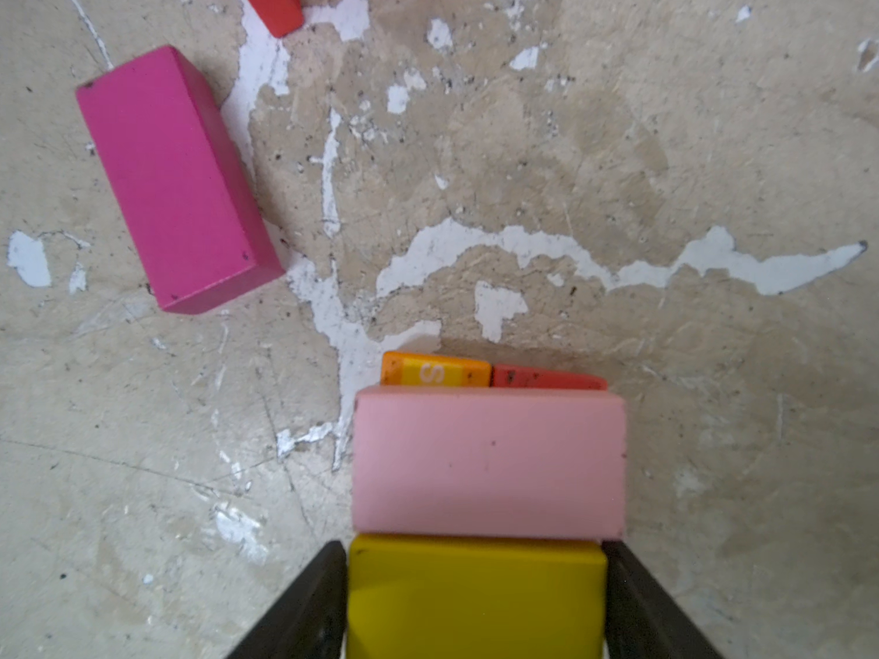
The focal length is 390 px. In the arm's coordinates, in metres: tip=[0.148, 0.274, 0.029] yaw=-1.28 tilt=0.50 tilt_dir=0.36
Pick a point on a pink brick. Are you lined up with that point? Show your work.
Pink brick: pixel (488, 465)
Where the gripper would land: (466, 565)
Offset right in the picture ≈ 0.005 m
Offset up in the picture ≈ 0.025 m
Picture right, in the arm's axes = (cos(yaw), sin(yaw)) = (cos(-1.28), sin(-1.28)) = (0.287, -0.958)
Picture up, in the arm's axes = (-sin(yaw), cos(yaw)) = (0.958, 0.287)
Move = offset right × picture right + offset up × picture up = 0.005 × (0.287, -0.958) + 0.025 × (0.958, 0.287) = (0.025, 0.002) m
Goal = tip + move = (0.148, 0.274) + (0.025, 0.002) = (0.173, 0.276) m
Length of the move = √(0.025² + 0.002²) = 0.025 m
Lined up (within 0.02 m)? 0.025 ≥ 0.02, so no
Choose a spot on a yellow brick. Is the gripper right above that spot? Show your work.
Yellow brick: pixel (475, 610)
Where the gripper would land: (466, 565)
Offset right in the picture ≈ 0.003 m
Offset up in the picture ≈ -0.005 m
Picture right, in the arm's axes = (cos(yaw), sin(yaw)) = (cos(-1.28), sin(-1.28)) = (0.287, -0.958)
Picture up, in the arm's axes = (-sin(yaw), cos(yaw)) = (0.958, 0.287)
Move = offset right × picture right + offset up × picture up = 0.003 × (0.287, -0.958) + (-0.005) × (0.958, 0.287) = (-0.004, -0.004) m
Goal = tip + move = (0.148, 0.274) + (-0.004, -0.004) = (0.144, 0.270) m
Length of the move = √((-0.004)² + (-0.004)²) = 0.006 m
Lined up (within 0.02 m)? 0.006 < 0.02, so yes
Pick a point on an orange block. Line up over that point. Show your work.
Orange block: pixel (436, 373)
Where the gripper would land: (466, 565)
Offset right in the picture ≈ -0.008 m
Offset up in the picture ≈ 0.043 m
Picture right, in the arm's axes = (cos(yaw), sin(yaw)) = (cos(-1.28), sin(-1.28)) = (0.287, -0.958)
Picture up, in the arm's axes = (-sin(yaw), cos(yaw)) = (0.958, 0.287)
Move = offset right × picture right + offset up × picture up = -0.008 × (0.287, -0.958) + 0.043 × (0.958, 0.287) = (0.039, 0.020) m
Goal = tip + move = (0.148, 0.274) + (0.039, 0.020) = (0.187, 0.294) m
Length of the move = √(0.039² + 0.020²) = 0.044 m
Lined up before the move (within 0.02 m)? 0.044 ≥ 0.02, so no
